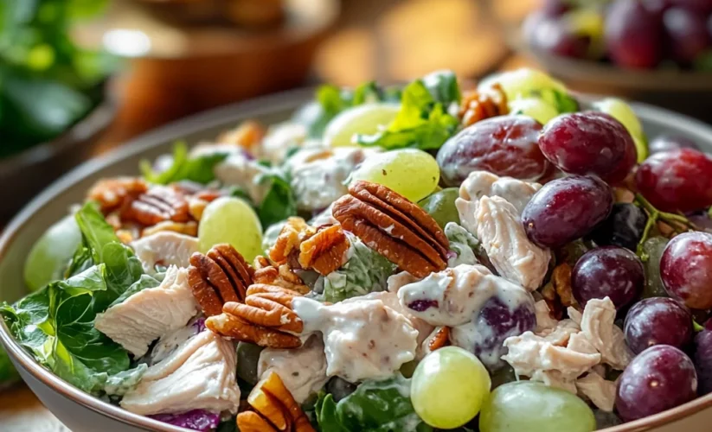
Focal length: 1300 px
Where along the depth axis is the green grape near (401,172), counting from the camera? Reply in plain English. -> The distance from the camera to the green grape near (401,172) is 0.384 meters.
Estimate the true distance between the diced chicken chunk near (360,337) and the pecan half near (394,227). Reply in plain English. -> The direct distance between the diced chicken chunk near (360,337) and the pecan half near (394,227) works out to 0.036 meters.
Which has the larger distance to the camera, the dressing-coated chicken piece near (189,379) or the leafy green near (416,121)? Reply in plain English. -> Of the dressing-coated chicken piece near (189,379) and the leafy green near (416,121), the camera is farther from the leafy green.
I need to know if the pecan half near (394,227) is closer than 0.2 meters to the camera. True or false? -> false
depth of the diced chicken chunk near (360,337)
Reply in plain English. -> In camera coordinates, the diced chicken chunk near (360,337) has a depth of 0.346 meters.
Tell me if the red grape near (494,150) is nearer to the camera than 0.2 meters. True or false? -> false
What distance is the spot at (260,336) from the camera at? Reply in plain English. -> The spot at (260,336) is at a depth of 0.353 meters.
